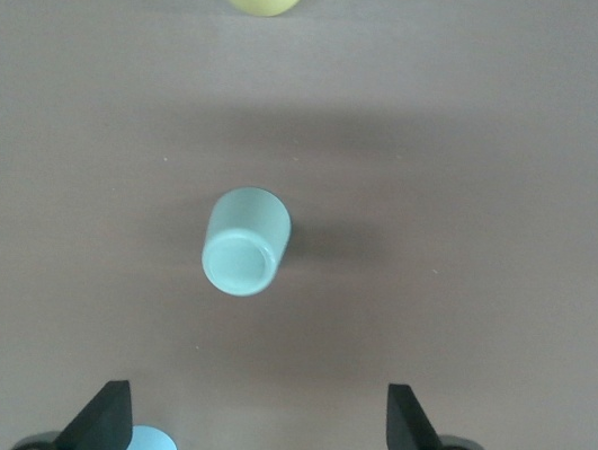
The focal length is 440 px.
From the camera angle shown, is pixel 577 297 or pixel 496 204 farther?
pixel 577 297

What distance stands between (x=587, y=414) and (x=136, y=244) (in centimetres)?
51.5

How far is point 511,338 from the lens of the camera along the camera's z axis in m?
0.45

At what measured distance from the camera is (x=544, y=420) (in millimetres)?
481

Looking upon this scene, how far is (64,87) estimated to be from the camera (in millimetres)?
368

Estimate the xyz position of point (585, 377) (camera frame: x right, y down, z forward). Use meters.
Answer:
(0.303, 0.161, 0.459)

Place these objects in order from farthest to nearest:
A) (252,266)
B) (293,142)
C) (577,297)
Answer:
(577,297), (293,142), (252,266)

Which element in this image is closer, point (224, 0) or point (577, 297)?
point (224, 0)

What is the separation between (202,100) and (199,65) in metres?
0.03

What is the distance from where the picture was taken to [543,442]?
49.3 cm

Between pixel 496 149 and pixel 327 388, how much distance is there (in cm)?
29.6

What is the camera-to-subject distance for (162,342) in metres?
0.46

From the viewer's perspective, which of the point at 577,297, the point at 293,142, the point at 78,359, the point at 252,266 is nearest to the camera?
the point at 252,266

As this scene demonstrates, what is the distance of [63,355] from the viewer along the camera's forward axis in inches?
18.37

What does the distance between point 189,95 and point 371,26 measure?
158mm

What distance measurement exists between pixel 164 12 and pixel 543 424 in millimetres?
563

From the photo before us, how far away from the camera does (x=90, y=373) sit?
1.557 ft

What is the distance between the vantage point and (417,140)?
0.38 m

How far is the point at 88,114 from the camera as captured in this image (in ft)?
1.23

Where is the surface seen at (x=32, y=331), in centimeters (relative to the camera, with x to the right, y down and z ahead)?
(-28.6, 11.3, 45.6)

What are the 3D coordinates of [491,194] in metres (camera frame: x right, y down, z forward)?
(0.172, -0.027, 0.392)

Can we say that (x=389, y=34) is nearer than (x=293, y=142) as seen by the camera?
Yes

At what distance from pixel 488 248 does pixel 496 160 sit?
0.274 feet
